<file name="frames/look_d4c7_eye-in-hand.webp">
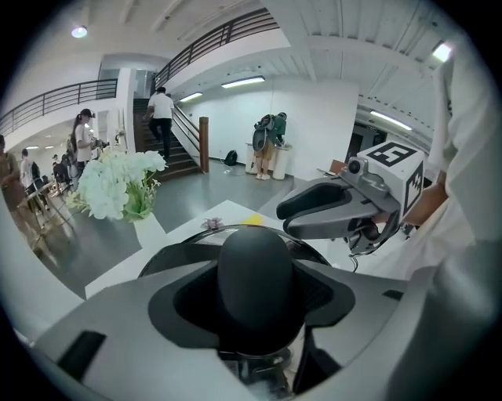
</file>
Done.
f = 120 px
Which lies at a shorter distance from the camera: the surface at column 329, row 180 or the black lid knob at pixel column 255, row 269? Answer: The black lid knob at pixel column 255, row 269.
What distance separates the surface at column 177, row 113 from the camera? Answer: About 8.6 feet.
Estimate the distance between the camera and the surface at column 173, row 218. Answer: About 4.3 feet.
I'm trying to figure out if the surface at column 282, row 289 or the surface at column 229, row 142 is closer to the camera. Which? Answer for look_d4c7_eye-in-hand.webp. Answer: The surface at column 282, row 289.
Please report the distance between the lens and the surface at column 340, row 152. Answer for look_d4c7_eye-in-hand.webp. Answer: About 7.1 feet.
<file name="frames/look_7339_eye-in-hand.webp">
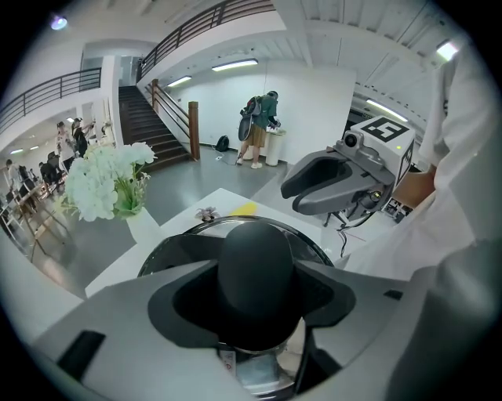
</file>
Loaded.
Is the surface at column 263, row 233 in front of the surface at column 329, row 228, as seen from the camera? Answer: Yes.
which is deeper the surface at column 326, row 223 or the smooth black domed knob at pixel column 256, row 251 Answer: The surface at column 326, row 223.
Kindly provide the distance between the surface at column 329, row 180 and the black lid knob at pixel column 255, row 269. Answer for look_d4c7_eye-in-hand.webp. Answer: About 0.5 feet.
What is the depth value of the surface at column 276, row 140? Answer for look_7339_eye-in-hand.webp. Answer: About 7.7 feet.
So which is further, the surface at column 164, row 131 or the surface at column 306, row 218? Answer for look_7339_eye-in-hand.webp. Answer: The surface at column 164, row 131.
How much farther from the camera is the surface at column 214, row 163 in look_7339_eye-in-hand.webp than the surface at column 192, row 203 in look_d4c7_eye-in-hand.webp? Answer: 2.6 feet.
